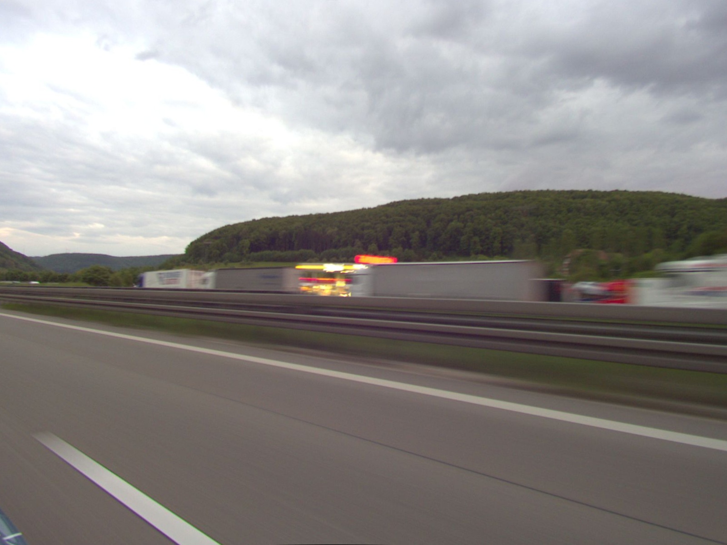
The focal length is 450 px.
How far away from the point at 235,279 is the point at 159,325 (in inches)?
1598

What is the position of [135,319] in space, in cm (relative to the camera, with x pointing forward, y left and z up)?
(1515, 786, -156)

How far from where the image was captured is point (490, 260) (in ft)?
110

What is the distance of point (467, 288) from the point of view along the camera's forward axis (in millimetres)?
34414

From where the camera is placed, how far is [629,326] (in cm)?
835

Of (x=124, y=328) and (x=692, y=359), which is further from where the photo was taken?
(x=124, y=328)

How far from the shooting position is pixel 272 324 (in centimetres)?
1002

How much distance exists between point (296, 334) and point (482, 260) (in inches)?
983

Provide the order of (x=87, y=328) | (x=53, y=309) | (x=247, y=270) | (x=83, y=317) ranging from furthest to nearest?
(x=247, y=270) > (x=53, y=309) > (x=83, y=317) > (x=87, y=328)

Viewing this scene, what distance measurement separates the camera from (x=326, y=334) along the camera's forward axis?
10668mm

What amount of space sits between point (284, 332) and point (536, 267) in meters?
27.0

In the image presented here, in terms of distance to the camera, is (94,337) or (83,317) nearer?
(94,337)

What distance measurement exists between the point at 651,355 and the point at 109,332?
41.1 ft

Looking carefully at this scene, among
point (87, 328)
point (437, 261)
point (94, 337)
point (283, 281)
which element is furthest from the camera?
point (283, 281)

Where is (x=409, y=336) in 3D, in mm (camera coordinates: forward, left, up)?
(7770, -779, -1052)

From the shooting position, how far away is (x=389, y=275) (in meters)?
39.1

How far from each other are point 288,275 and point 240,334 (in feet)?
120

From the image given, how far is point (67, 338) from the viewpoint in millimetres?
11044

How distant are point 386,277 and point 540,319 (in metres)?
30.0

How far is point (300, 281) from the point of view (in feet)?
161

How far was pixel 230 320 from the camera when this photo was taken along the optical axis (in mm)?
10973

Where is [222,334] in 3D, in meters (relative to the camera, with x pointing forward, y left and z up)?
(11.74, 3.72, -1.59)

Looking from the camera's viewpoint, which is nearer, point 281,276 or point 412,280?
point 412,280
